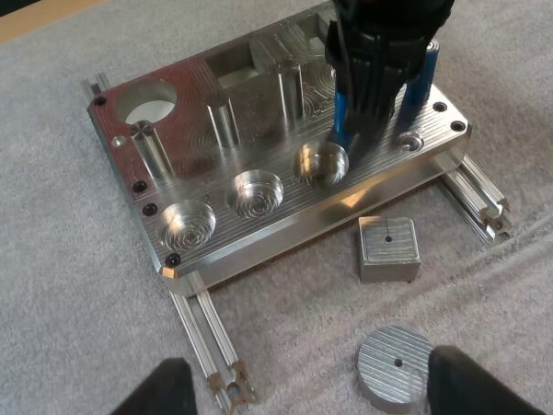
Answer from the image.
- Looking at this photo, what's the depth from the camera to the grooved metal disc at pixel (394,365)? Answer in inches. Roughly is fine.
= 14
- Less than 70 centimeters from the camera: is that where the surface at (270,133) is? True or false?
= true
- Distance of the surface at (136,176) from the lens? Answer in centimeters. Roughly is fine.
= 41
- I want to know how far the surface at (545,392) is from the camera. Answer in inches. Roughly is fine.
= 14
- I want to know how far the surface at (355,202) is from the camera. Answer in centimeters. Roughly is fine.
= 40
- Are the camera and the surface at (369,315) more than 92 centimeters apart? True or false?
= false
